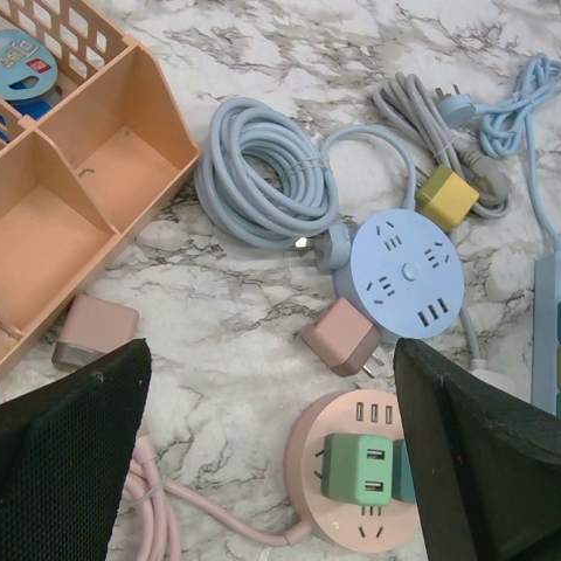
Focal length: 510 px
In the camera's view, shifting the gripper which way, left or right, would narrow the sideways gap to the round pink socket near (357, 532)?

right

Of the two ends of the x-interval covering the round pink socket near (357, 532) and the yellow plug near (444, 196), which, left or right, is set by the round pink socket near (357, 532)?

left

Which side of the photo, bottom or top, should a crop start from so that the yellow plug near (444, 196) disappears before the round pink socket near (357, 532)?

top

